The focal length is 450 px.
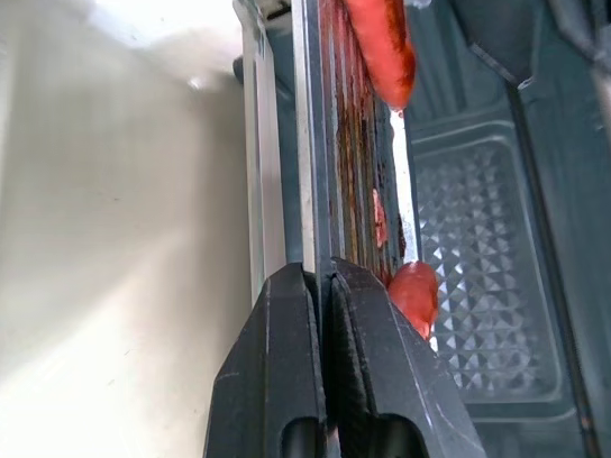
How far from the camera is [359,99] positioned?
0.476 feet

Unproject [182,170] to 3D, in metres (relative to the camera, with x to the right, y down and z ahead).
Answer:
(-0.065, -0.031, 0.231)

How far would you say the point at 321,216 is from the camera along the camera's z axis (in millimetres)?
85

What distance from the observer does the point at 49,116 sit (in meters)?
0.164

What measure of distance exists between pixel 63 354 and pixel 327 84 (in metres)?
0.126

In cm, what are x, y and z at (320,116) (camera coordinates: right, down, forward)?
(0.3, -2.3, 9.3)

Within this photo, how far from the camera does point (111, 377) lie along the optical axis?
0.163 m

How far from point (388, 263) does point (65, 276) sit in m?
0.124

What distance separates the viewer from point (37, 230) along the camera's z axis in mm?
148

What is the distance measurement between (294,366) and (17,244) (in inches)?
4.84

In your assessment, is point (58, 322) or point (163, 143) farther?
point (163, 143)

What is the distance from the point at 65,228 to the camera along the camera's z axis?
0.160m

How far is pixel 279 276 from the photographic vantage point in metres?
0.080

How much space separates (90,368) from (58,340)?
0.017m

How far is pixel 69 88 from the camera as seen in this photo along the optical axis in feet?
0.576

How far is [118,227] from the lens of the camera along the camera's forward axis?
0.184m

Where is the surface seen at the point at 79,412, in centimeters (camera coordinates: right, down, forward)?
(-7.8, 6.4, 14.8)

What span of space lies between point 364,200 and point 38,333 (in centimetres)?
11.5

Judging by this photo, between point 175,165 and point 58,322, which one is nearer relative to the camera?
point 58,322

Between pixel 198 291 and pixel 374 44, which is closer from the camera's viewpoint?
pixel 374 44

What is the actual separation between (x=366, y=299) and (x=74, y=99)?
0.161 metres
